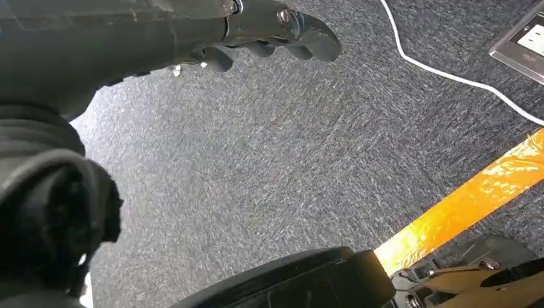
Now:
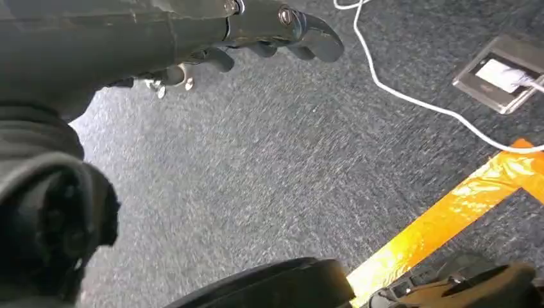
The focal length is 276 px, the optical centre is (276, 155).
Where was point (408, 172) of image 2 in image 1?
[434, 150]
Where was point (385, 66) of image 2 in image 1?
[412, 37]
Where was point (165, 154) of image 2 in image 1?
[183, 133]
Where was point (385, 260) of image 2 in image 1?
[407, 240]
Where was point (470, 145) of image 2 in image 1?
[506, 122]
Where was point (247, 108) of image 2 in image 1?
[264, 85]
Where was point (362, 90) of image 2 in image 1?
[386, 63]
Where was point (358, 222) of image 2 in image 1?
[379, 202]
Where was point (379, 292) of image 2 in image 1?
[400, 273]
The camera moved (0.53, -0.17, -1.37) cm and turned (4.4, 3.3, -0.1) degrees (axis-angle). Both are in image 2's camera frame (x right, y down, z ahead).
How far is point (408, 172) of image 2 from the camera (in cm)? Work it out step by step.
In image 1: (434, 150)
Lens distortion: small
With the camera's turn undone = (434, 150) rotated by (-4.4, -3.3, 0.1) degrees = (414, 171)
Parallax in x = 414 - 408 = 6 px, too small to triangulate
Depth ≈ 51.1 cm
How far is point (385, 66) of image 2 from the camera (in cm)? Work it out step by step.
In image 1: (412, 37)
Lens distortion: small
With the camera's turn undone = (412, 37) rotated by (-4.4, -3.3, 0.1) degrees = (389, 64)
Parallax in x = 389 - 385 = 4 px, too small to triangulate
Depth ≈ 58.1 cm
